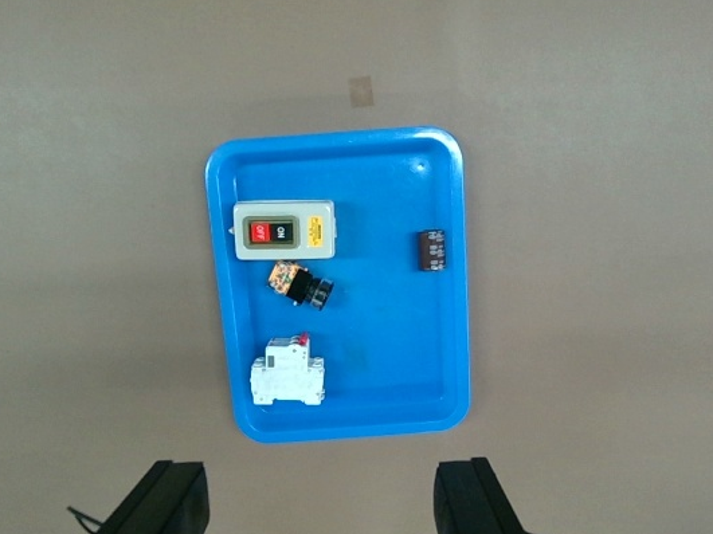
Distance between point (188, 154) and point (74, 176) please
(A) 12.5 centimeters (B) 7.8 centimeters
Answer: (A)
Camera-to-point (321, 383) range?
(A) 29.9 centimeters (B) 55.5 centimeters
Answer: (B)
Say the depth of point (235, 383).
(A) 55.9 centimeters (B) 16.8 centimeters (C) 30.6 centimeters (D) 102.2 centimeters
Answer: (A)
